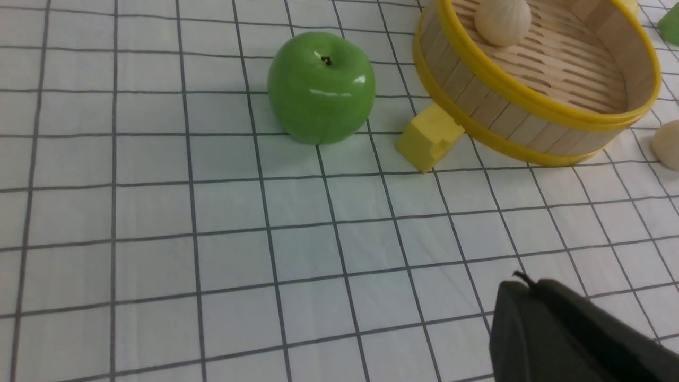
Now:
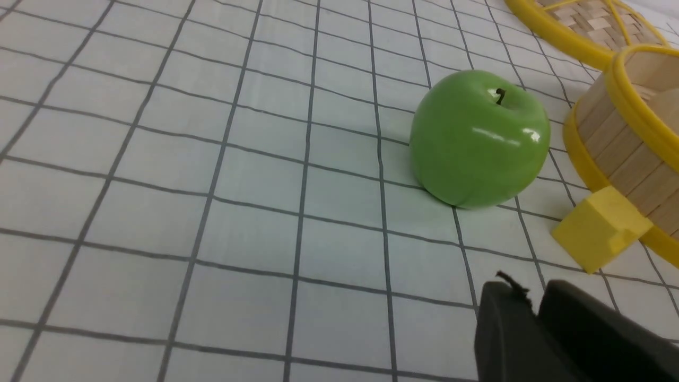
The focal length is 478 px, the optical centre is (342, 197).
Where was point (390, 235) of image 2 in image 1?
[266, 182]
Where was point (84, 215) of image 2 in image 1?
[20, 225]
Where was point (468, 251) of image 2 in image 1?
[328, 179]
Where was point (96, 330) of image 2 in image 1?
[58, 307]
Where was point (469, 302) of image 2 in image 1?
[328, 220]
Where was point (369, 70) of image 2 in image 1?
[232, 20]
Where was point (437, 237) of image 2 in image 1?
[303, 174]
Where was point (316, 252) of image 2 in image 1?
[208, 210]
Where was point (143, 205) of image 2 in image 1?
[63, 206]
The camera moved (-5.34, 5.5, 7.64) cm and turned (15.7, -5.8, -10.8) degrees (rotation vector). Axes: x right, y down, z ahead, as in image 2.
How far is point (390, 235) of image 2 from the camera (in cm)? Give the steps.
Match in image 1: (266, 182)
Lens distortion: small
Corrected for the turn = (266, 182) rotated by (-15.7, 5.8, 10.8) degrees = (305, 304)
Shift in x = 305 - 390 = -85 px
Pixels from centre = 305 - 342 = -37 px
Depth = (focal length * move right - pixels from centre * move ahead) / shift = (478 * (-5.34) - (-37) * 7.64) / (-85) = (-2552.52 - (-282.68)) / (-85) = -2269.84 / (-85) = 26.7 cm
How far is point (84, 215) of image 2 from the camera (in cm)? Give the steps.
Match in image 1: (20, 225)
Lens distortion: small
Corrected for the turn = (20, 225) rotated by (-15.7, 5.8, 10.8) degrees = (64, 299)
Shift in y = 299 - 215 = 84 px
Pixels from centre = 299 - 197 = 102 px
Depth = (focal length * move down - pixels from centre * move ahead) / shift = (478 * 5.5 - 102 * 7.64) / 84 = (2629 - 779.28) / 84 = 1849.72 / 84 = 22.0 cm
